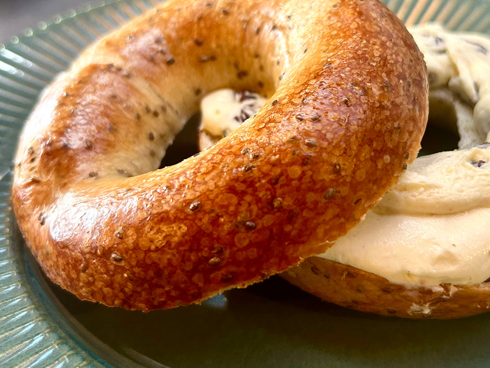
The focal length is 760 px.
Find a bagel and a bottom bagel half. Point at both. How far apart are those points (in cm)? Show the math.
Bagel: pixel (246, 171), depth ~ 16.7 cm
Bottom bagel half: pixel (451, 294), depth ~ 18.2 cm
Offset across the image ~ 5.6 cm
Depth offset = 18.2 - 16.7 = 1.5 cm
Distance = sqrt(offset across the image**2 + depth offset**2) = sqrt(5.6**2 + 1.5**2) = 5.8 cm
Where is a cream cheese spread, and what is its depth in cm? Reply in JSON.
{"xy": [479, 179], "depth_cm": 19.0}
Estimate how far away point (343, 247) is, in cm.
18.3
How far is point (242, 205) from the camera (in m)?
0.165
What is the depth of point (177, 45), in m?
0.227
